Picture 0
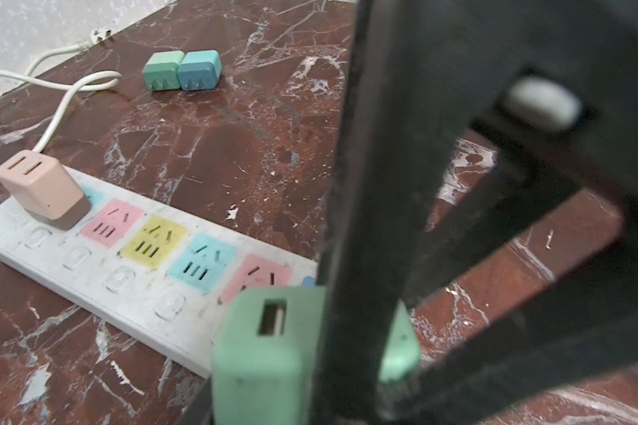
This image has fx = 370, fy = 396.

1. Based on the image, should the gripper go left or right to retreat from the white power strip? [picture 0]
right
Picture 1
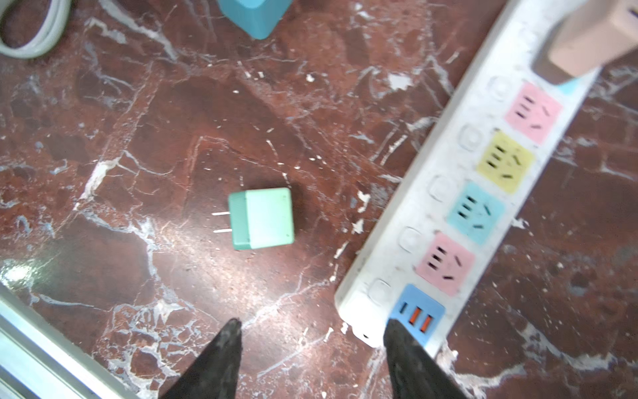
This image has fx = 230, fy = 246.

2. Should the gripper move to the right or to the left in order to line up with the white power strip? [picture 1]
right
